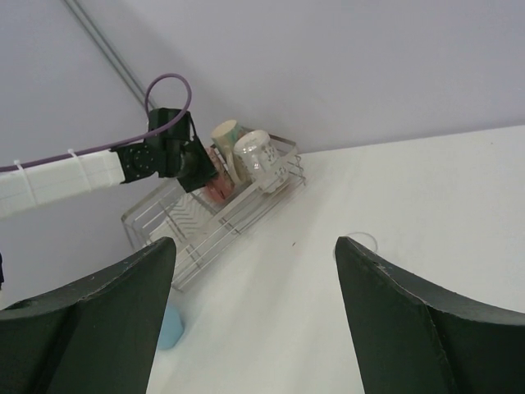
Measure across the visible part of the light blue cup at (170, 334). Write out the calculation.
Real span ~ 6.7 cm
Edge pixels: (167, 349), (177, 310)
Span in the image = sqrt((177 - 167)**2 + (349 - 310)**2) = 40 px
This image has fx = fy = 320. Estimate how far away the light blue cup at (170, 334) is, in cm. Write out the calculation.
Distance from the camera = focal length * real span / span in the image = 320 * 6.7 / 40 = 53.6 cm
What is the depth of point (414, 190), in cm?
57.8
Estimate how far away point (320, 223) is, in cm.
62.9
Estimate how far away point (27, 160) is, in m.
0.734
